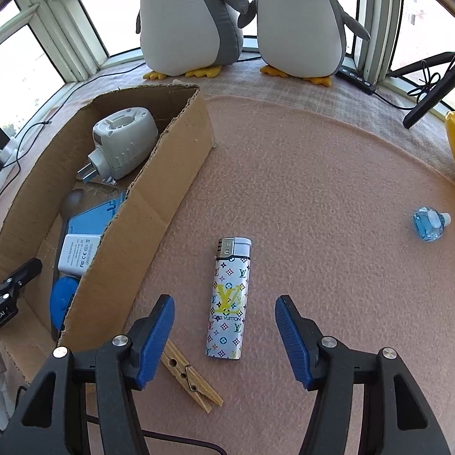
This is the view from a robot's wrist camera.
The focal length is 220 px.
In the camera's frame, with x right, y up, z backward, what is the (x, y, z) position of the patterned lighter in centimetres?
0.1, -5.5, -12.8
